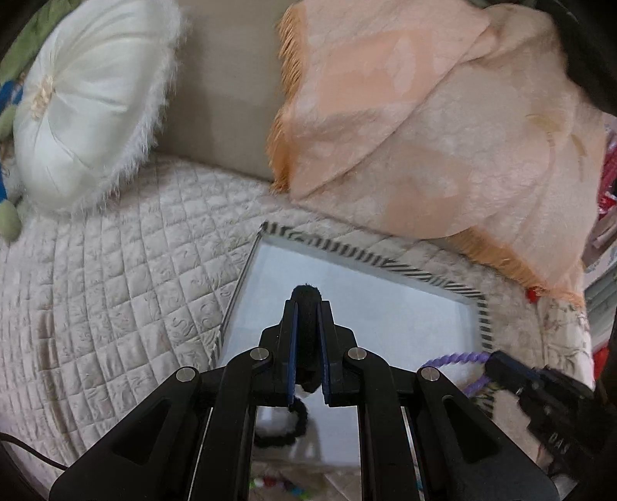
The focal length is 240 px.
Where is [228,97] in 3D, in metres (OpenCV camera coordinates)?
(-0.115, -0.223, 0.282)

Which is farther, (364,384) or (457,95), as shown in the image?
(457,95)

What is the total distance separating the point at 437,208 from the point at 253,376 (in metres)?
0.313

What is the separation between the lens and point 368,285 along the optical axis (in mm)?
281

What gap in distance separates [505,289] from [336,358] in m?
0.494

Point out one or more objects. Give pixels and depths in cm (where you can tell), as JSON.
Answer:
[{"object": "quilted beige cover", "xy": [115, 289], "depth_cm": 19.9}, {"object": "purple bead string", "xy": [455, 358]}, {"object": "black fuzzy bracelet", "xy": [305, 328]}, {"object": "round white fringed cushion", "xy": [88, 104]}]

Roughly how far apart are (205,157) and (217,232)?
173 mm

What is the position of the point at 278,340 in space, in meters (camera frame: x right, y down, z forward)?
(-0.012, 0.036, 0.090)

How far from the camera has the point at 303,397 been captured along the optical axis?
7.49 inches

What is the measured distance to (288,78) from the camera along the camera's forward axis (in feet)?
0.786

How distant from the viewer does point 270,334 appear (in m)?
0.096

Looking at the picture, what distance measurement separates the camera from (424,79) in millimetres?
201

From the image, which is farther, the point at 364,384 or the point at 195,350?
the point at 195,350

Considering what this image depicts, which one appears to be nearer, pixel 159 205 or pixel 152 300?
pixel 152 300

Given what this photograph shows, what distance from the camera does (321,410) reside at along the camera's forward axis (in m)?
0.188

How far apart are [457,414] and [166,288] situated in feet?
0.864

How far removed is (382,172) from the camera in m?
0.297

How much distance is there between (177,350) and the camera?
191mm
